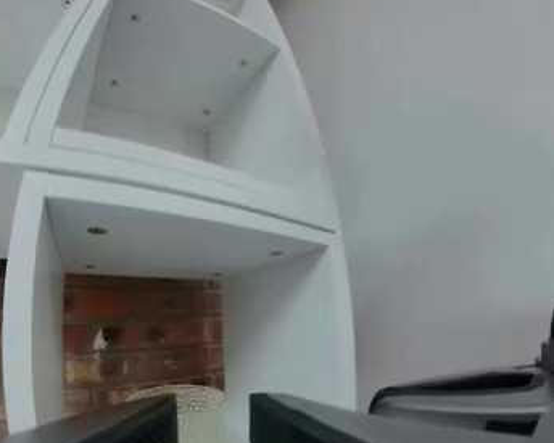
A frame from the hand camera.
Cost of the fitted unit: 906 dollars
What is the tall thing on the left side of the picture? It is a white shelving unit with open compartments.
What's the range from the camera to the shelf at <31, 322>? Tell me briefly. 0.071 m from the camera.
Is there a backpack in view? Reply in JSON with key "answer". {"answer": "no"}
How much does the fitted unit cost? 906 dollars
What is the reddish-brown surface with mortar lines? A brick wall
